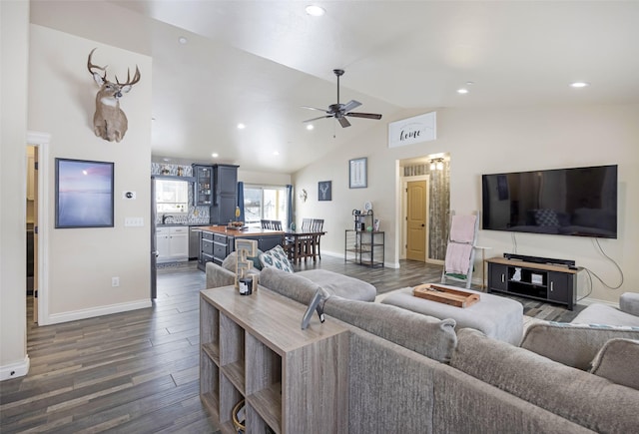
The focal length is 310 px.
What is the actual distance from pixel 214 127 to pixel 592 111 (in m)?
6.36

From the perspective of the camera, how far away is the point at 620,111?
391 cm

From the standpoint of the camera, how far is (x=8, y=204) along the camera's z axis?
2.34 m

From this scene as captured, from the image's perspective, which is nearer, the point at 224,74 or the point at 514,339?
the point at 514,339

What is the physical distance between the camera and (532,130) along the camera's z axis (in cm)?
463

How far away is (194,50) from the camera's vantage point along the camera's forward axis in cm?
413

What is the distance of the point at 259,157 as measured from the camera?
850 centimetres

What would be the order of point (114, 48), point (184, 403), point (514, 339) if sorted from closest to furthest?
point (184, 403)
point (514, 339)
point (114, 48)

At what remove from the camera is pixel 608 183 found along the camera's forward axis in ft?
12.9

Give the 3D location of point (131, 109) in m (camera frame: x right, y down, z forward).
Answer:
(-2.32, -1.33, 3.84)

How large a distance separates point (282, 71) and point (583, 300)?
5407 mm

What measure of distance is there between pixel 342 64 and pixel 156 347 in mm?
3517

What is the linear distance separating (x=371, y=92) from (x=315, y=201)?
477cm

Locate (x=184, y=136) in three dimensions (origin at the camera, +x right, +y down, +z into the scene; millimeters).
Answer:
(-2977, -1780, 6859)

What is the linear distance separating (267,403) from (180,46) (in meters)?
4.25

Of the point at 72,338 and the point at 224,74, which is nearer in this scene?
the point at 72,338

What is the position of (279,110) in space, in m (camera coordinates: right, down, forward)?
(-0.79, -2.10, 6.12)

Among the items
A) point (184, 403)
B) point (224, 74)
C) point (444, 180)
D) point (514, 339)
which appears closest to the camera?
point (184, 403)

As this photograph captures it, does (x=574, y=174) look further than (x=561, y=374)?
Yes

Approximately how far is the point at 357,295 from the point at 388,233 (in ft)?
12.9

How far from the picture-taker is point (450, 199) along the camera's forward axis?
5.66 metres

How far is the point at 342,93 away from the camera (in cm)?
564

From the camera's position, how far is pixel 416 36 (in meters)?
2.75
